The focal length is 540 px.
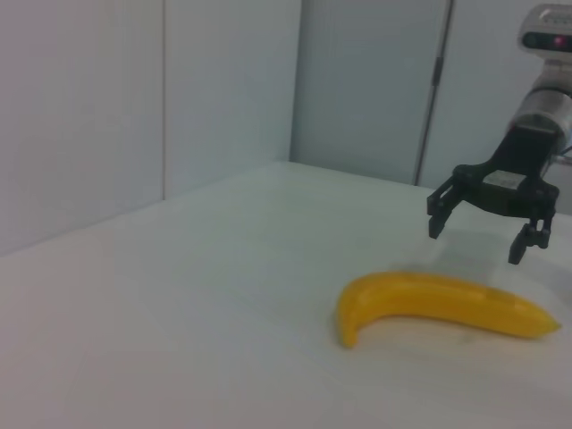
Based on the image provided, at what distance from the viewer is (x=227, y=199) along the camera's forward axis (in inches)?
32.25

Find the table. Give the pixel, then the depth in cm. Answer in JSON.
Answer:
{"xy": [478, 242], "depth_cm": 72.1}

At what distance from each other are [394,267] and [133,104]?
0.379 metres

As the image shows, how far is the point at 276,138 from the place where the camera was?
104.9cm

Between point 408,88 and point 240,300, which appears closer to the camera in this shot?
point 240,300

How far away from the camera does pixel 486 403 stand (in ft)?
1.350

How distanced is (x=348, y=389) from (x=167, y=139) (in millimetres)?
472

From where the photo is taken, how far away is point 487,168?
55.3 cm

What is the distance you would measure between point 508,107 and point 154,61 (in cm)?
58.8

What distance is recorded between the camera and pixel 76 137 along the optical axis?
619 mm

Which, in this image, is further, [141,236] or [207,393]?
[141,236]

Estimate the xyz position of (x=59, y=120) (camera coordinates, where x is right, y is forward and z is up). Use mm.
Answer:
(-238, 593, 105)

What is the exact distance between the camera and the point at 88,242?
2.056ft

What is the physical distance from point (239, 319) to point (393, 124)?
0.632m

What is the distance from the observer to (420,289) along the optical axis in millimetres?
519

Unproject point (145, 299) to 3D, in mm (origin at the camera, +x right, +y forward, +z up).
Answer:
(-126, 512, -78)

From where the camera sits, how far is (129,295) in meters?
0.517

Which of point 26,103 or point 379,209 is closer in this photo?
point 26,103
